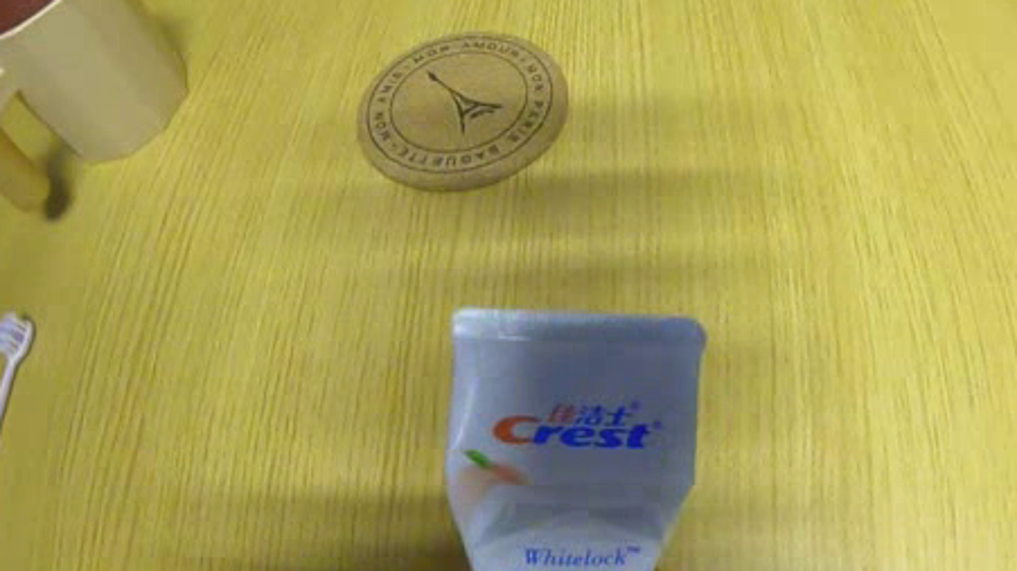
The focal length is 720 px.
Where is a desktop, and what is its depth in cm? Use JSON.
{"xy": [914, 341], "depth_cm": 23.7}
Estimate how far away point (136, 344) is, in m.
0.265
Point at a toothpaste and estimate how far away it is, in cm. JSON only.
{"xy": [571, 454], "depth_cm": 13.1}
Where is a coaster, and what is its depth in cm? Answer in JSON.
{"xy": [463, 111], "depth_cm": 30.0}
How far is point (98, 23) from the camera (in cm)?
25.5
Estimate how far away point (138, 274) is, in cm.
28.1
